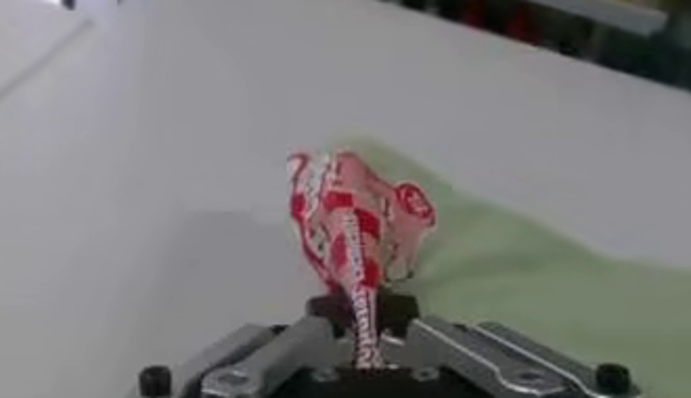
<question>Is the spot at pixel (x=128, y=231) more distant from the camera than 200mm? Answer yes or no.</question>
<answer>yes</answer>
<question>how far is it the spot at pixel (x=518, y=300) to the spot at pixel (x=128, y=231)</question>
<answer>That's roughly 177mm.</answer>
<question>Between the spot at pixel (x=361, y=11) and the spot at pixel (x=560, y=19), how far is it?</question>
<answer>roughly 873mm</answer>
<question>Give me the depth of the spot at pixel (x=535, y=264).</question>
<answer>The spot at pixel (x=535, y=264) sits about 350mm away.</answer>
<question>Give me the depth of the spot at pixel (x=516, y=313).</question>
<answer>Around 318mm.</answer>
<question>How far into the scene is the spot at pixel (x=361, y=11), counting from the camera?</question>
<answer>Close to 550mm.</answer>
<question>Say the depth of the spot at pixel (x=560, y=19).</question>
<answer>Close to 1305mm.</answer>
